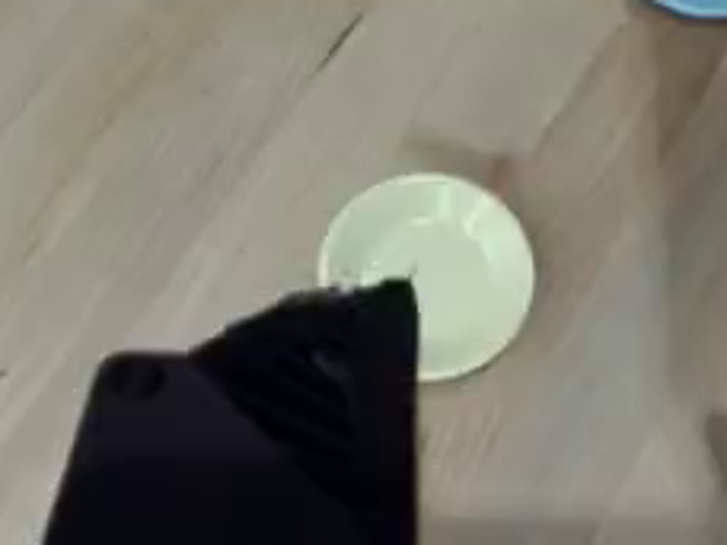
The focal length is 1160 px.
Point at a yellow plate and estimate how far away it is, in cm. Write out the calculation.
Location: (425, 234)
Opposite edges: (362, 195), (511, 339)
Apparent size = √((511 − 362)² + (339 − 195)²) = 207 px
Real size ≈ 7.8 cm
Depth = focal length × real size / apparent size = 1160 × 7.8 / 207 = 43.7 cm
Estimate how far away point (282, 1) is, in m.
0.476
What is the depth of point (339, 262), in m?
0.429
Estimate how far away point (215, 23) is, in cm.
47.3
